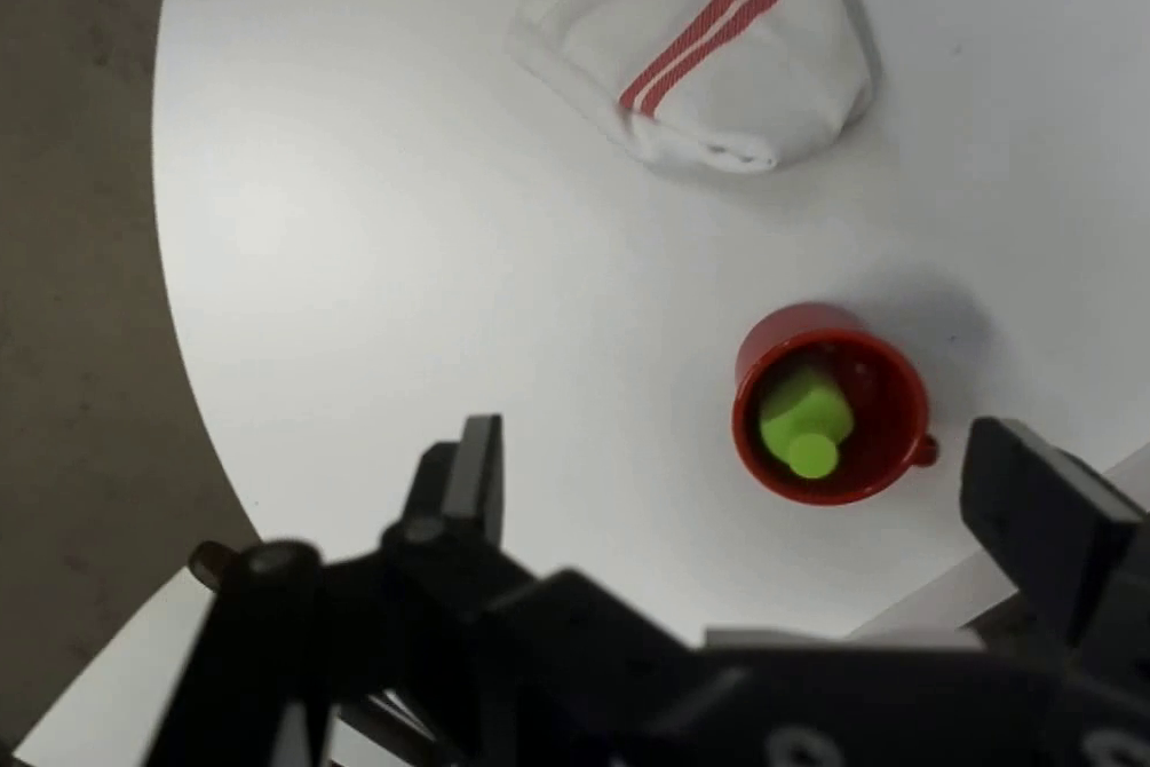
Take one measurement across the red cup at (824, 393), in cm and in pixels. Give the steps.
Actual size ≈ 11.4 cm
Edges: (804, 303), (849, 502)
Apparent size = √((849 - 804)² + (502 - 303)²) = 204 px
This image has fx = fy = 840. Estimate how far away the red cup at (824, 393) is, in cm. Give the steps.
Distance = focal length × actual size / apparent size = 840 × 11.4 / 204 = 46.9 cm
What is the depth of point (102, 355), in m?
1.486
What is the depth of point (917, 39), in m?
0.453
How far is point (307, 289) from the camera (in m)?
0.530
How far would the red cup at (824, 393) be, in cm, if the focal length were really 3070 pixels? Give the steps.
Distance = focal length × actual size / apparent size = 3070 × 11.4 / 204 = 171.6 cm
